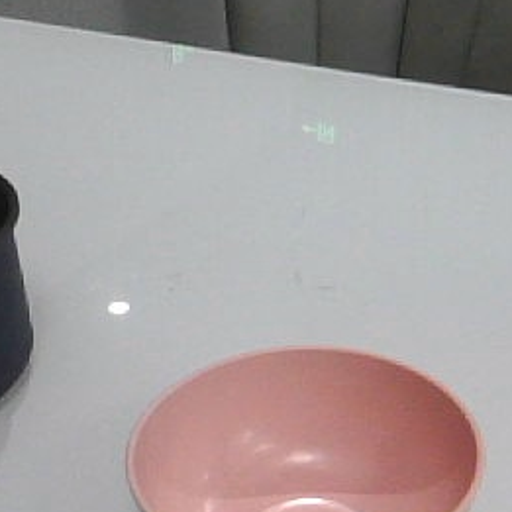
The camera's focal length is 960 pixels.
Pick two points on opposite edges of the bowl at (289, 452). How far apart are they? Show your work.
Actual span: about 12.9 cm
Opposite edges: (128, 475), (479, 475)
Span in the image = 479 - 128 = 351 px
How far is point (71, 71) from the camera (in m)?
0.90
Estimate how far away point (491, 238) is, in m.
0.64
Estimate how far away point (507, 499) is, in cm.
43.0
